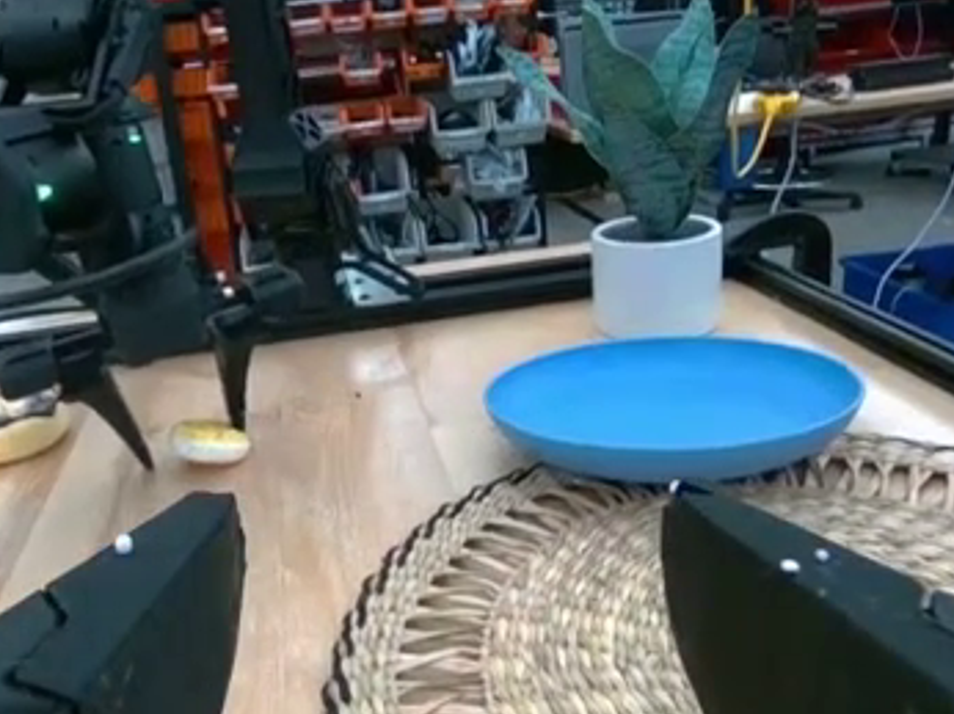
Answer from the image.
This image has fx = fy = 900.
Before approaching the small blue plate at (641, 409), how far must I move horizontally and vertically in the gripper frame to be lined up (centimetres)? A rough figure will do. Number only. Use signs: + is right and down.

+15, +15

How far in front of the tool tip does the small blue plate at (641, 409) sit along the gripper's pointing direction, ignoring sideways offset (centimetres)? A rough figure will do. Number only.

38

